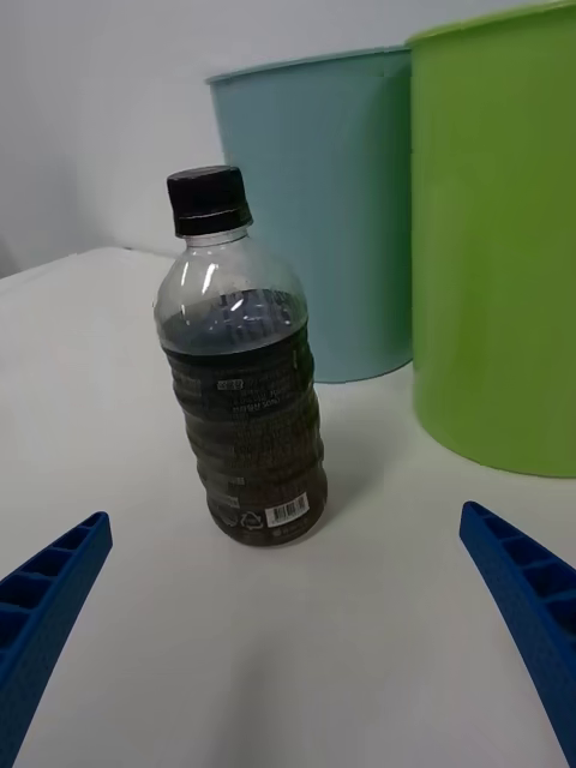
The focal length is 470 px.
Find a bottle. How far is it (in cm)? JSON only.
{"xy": [241, 366], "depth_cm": 19.1}
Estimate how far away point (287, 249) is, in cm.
33.8
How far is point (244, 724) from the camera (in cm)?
18.2
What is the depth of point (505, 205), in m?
0.209
